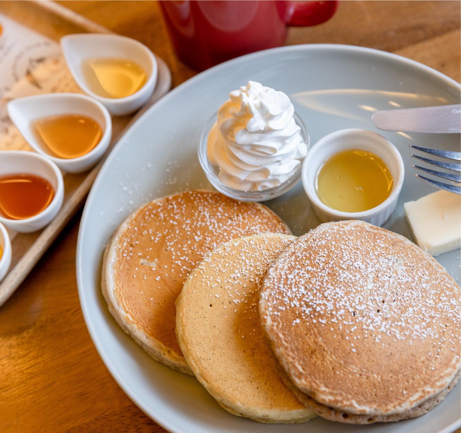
For this photo, is the white teardrop-shaped dish at (58, 108) or the pale pancake at (235, 331) closer to the camera?
Answer: The pale pancake
What's the distance to the amber syrup in dish at (354, 181) from the camera position? Use cm. Round it.
Answer: Around 39 centimeters
Length of the pale pancake at (235, 331)? Use cm. Round it.
Answer: Around 10 centimeters
What would a ruler say the white teardrop-shaped dish at (58, 108) is, lengthwise? Use cm. Round it.
Answer: Around 7 centimeters
depth from camera for the whipped cream swirl
Use cm. Round it.
Answer: Around 36 centimeters
open gripper how much for the whipped cream swirl? Use cm. Round it.
Answer: Around 6 centimeters
